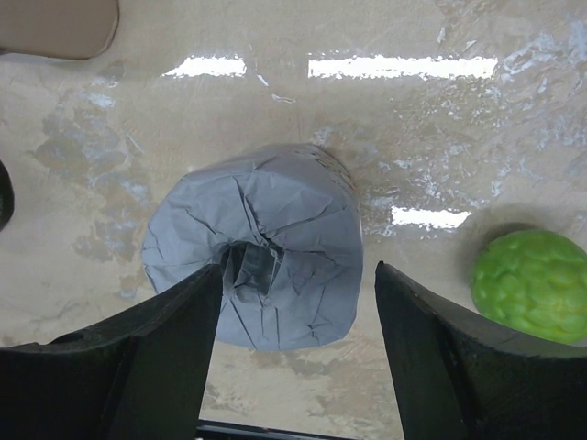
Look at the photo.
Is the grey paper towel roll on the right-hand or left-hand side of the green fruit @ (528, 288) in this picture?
left
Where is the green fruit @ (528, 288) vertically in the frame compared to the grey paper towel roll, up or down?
down
